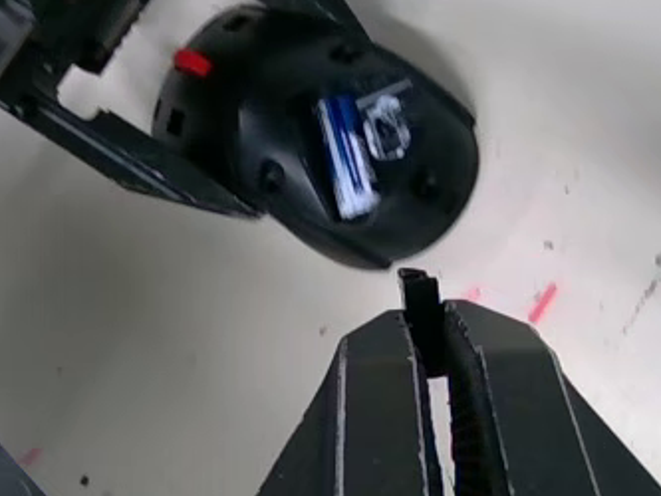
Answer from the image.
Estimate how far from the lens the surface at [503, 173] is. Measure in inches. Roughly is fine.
8 in.
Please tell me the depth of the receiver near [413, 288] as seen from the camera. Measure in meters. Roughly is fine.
0.10 m.
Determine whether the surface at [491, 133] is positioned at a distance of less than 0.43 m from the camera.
Yes.
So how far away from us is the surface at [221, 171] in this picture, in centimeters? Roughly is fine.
23 cm.
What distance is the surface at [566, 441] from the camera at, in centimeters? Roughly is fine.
7 cm.
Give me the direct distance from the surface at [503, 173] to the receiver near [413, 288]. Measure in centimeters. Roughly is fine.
12 cm.
